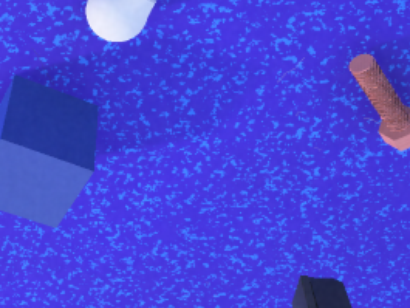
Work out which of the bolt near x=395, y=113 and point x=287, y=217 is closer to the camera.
the bolt near x=395, y=113
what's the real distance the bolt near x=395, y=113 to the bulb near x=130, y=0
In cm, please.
11.8 centimeters
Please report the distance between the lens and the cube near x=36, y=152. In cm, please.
25.5 centimeters
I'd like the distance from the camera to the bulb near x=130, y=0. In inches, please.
9.2 inches
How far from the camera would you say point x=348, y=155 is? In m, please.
0.321 meters
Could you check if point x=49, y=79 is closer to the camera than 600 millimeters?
yep
